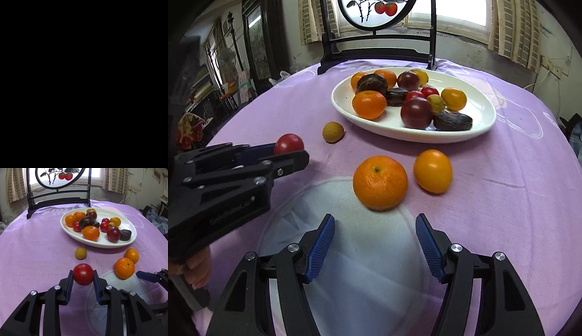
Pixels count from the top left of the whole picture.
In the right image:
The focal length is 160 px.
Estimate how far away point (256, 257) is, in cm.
5.8
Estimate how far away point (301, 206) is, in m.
0.14
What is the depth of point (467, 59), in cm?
65.9
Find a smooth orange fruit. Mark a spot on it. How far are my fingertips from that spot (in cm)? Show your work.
Where the fingertips would meet: at (377, 220), depth ≈ 12.9 cm
Smooth orange fruit: at (432, 171), depth ≈ 12.5 cm
Forward = object depth − fingertip depth = 12.5 − 12.9 = -0.4 cm
Right of the fingertips ≈ 4.5 cm
Down from the fingertips ≈ -4.1 cm
Straight-line distance = √(forward² + right² + down²) = √((-0.4)² + 4.5² + (-4.1)²) = 6.1 cm
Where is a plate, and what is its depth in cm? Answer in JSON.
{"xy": [479, 131], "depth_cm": 13.6}
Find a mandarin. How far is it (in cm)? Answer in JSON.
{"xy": [380, 182], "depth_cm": 11.2}
